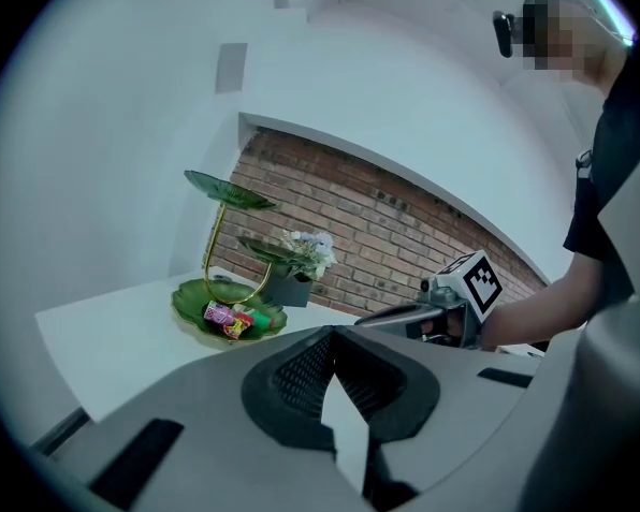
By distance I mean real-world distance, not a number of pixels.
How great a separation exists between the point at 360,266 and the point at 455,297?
59.7 cm

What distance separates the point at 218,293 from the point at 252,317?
146 millimetres

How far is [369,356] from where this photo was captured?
0.219ft

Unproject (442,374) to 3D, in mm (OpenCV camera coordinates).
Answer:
(42, 43, 41)

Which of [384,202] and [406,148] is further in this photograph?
[384,202]

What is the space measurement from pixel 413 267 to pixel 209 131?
111.7 cm

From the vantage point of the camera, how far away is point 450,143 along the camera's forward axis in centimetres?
55.2

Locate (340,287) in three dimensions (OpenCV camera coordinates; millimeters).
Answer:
(97, 147, 752)

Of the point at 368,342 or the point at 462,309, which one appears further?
the point at 462,309

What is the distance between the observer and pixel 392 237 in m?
0.74

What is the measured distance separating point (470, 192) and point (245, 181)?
1.12m

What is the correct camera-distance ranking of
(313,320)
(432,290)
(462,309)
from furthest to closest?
(313,320) > (432,290) > (462,309)

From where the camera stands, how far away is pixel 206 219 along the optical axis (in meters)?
0.66

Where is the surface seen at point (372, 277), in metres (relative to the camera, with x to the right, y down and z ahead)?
(0.249, 0.105, 0.753)

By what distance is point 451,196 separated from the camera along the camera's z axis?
614 millimetres

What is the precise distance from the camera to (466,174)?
0.57 m

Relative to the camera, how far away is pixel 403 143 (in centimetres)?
55.5

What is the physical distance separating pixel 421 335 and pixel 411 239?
0.71 m

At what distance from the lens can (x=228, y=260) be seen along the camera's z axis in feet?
2.38

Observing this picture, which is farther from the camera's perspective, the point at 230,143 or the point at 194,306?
the point at 230,143

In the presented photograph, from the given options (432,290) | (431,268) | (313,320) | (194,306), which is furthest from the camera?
(431,268)

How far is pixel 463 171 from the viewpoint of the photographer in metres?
0.57

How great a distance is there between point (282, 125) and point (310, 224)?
467 mm
